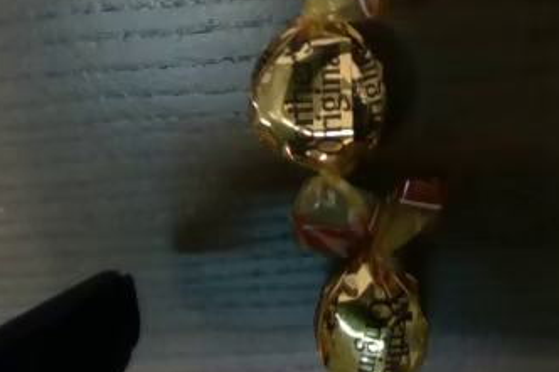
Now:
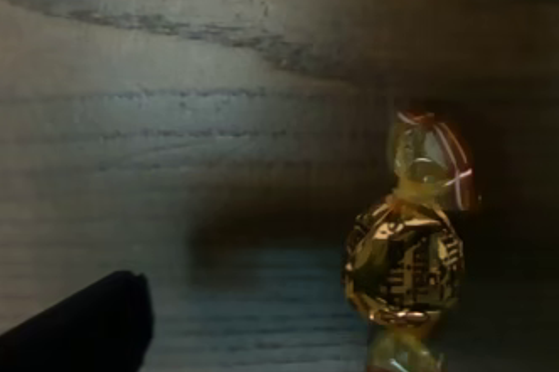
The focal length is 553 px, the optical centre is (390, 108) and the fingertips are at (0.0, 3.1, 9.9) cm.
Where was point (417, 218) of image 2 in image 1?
[325, 37]
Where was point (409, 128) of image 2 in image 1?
out of view
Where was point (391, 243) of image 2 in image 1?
[296, 64]
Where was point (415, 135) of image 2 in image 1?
out of view
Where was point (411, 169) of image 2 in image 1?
out of view
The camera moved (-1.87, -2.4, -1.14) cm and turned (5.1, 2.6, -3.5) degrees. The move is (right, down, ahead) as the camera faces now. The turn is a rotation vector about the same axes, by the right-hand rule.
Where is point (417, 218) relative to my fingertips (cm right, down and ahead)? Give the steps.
Same point in image 1: (325, 37)
Lens distortion: small
Without the rotation = (325, 37) rotated by (-5.1, -2.6, 3.5) degrees = (303, 82)
Shift in y = 82 − 218 = -136 px
Pixels from centre = 82 − 108 = -26 px
Depth = (focal length × move down − pixels from centre × move ahead) ÷ shift = (553 × (-2.4) − (-26) × (-1.14)) ÷ (-136) = (-1327.2 − 29.64) ÷ (-136) = -1356.84 ÷ (-136) = 10.0 cm
Right of the camera = (x − centre x) × depth ÷ focal length = (417 − 390) × 10.0 ÷ 553 = 0.5 cm
Down from the camera = (y − centre y) × depth ÷ focal length = (218 − 108) × 10.0 ÷ 553 = 2.0 cm
Offset = (right, down, depth) − fingertips = (0.5, 2.0, 10.0) − (0.0, 3.1, 9.9) = (0.5, -1.1, 0.1) cm
Between the fingers? maybe
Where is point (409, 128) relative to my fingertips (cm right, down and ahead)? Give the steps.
Same point in image 1: out of view, so can't triangulate
Estimated depth ≈ 9.9 cm
Right of the camera = (x − centre x) × depth ÷ focal length = (409 − 390) × 9.9 ÷ 553 = 0.3 cm
Down from the camera = (y − centre y) × depth ÷ focal length = (128 − 108) × 9.9 ÷ 553 = 0.4 cm
Offset = (right, down, depth) − fingertips = (0.3, 0.4, 9.9) − (0.0, 3.1, 9.9) = (0.3, -2.7, 0.0) cm
Between the fingers? no
